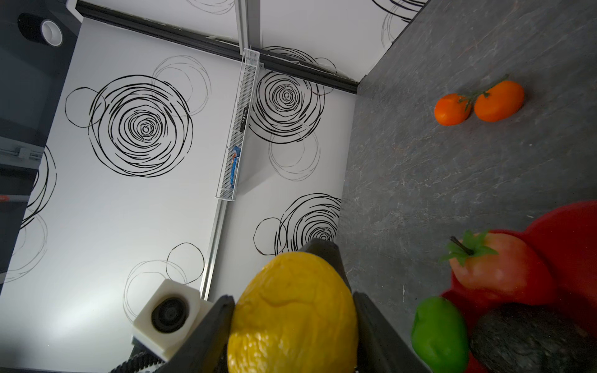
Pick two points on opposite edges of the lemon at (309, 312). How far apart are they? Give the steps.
Actual size ≈ 4.8 cm
Opposite edges: (233, 312), (355, 312)
Apparent size = 355 − 233 = 122 px
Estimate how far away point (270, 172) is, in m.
0.744
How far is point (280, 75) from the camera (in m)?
0.781
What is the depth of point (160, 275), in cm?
65.9
